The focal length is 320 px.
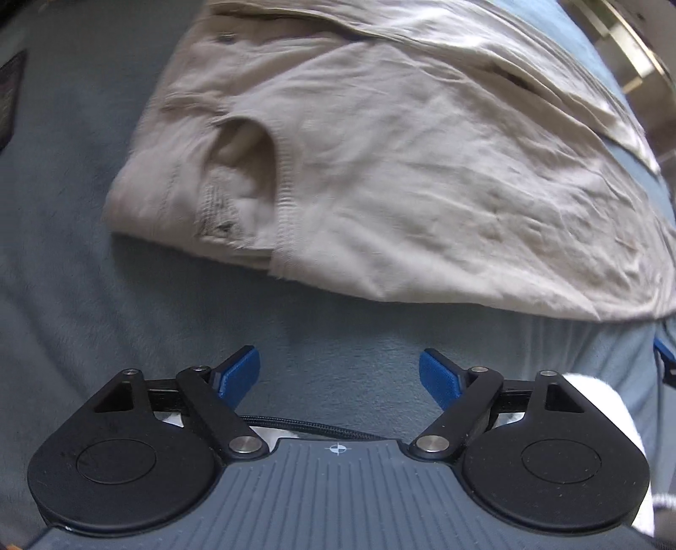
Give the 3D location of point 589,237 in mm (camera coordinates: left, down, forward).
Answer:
(-235, -45, 231)

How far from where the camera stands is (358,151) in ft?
0.586

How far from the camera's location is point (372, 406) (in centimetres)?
17.7

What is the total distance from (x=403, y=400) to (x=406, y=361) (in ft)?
0.079

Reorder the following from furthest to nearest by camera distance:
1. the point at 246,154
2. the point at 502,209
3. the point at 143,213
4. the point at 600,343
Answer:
the point at 600,343 → the point at 502,209 → the point at 246,154 → the point at 143,213

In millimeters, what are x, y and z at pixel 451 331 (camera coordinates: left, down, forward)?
(-71, 30, 195)

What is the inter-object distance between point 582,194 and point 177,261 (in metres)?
0.343

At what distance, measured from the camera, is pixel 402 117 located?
18.9cm

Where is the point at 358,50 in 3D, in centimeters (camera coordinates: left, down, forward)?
(-1.4, -17.0, 18.8)

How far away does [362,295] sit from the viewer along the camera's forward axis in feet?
0.569

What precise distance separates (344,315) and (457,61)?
0.226 meters

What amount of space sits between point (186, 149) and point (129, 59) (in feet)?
0.400

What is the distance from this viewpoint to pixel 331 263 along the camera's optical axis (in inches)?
6.59

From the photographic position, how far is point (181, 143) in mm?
153

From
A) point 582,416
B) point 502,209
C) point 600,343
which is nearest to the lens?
point 582,416

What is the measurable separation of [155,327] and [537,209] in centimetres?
27.4

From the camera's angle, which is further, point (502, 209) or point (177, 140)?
point (502, 209)

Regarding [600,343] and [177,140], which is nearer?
[177,140]

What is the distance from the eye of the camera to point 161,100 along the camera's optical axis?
0.157m

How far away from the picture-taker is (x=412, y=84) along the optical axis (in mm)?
194

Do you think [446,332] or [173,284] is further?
[446,332]

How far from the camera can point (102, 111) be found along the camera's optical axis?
0.149 meters

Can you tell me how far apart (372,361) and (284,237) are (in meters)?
0.085
